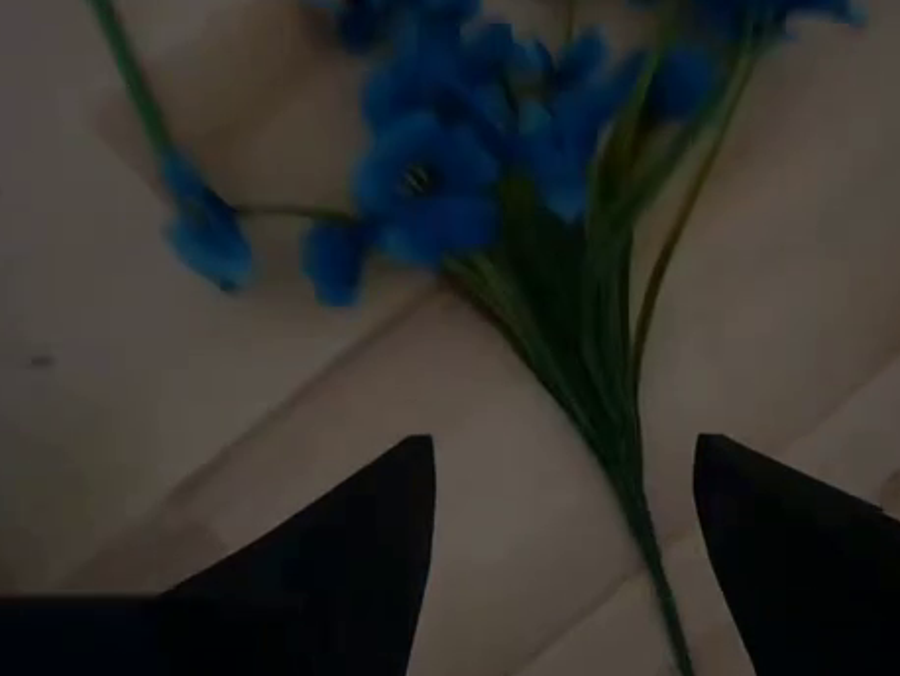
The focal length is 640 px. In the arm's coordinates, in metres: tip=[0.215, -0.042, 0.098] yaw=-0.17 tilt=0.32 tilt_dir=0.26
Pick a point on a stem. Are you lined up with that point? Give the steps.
Stem: pixel (112, 32)
Going straight down, the gripper lands at: (448, 343)
Gap right in the image ≈ -0.087 m
Gap up in the image ≈ 0.090 m
Image right, in the arm's axes = (cos(yaw), sin(yaw)) = (cos(-0.17), sin(-0.17)) = (0.986, -0.169)
Image up, in the arm's axes = (-sin(yaw), cos(yaw)) = (0.169, 0.986)
Move = gap right * image right + gap up * image up = -0.087 * (0.986, -0.169) + 0.090 * (0.169, 0.986) = (-0.071, 0.103) m
Target = tip + move = (0.215, -0.042) + (-0.071, 0.103) = (0.144, 0.061) m
Length of the move = sqrt((-0.071)^2 + 0.103^2) = 0.125 m
Lined up (within 0.02 m)? 0.125 >= 0.02, so no
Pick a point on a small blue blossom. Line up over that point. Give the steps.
Small blue blossom: pixel (209, 238)
Going straight down, the gripper lands at: (448, 343)
Gap right in the image ≈ -0.067 m
Gap up in the image ≈ 0.035 m
Image right, in the arm's axes = (cos(yaw), sin(yaw)) = (cos(-0.17), sin(-0.17)) = (0.986, -0.169)
Image up, in the arm's axes = (-sin(yaw), cos(yaw)) = (0.169, 0.986)
Move = gap right * image right + gap up * image up = -0.067 * (0.986, -0.169) + 0.035 * (0.169, 0.986) = (-0.060, 0.046) m
Target = tip + move = (0.215, -0.042) + (-0.060, 0.046) = (0.155, 0.004) m
Length of the move = sqrt((-0.060)^2 + 0.046^2) = 0.076 m
Already lined up (within 0.02 m)? 0.076 >= 0.02, so no
